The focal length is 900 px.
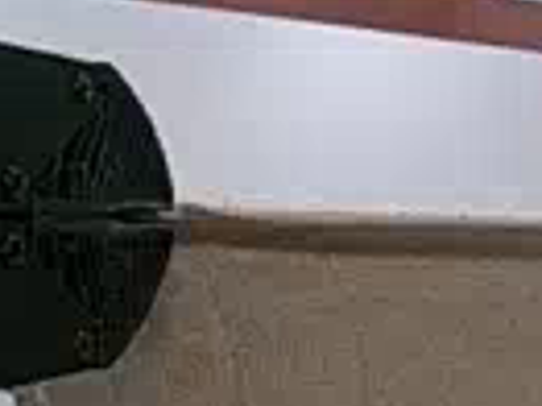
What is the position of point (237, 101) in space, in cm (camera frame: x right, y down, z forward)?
(-1.5, -5.5, 50.8)

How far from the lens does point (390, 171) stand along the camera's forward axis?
476mm

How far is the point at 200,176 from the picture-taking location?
444mm

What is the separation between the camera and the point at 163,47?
538 mm

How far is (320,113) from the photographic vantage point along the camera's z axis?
51.5 centimetres

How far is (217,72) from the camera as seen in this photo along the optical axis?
529mm

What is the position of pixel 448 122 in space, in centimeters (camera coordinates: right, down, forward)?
(10.8, -4.9, 53.4)

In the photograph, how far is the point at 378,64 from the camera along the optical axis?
574 mm

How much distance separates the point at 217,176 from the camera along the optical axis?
447 millimetres

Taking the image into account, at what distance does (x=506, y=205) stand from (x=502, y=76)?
162 mm

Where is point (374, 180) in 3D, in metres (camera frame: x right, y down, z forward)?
(0.055, -0.012, 0.468)

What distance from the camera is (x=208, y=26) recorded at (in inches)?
22.37

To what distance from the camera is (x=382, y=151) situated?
49.3 cm
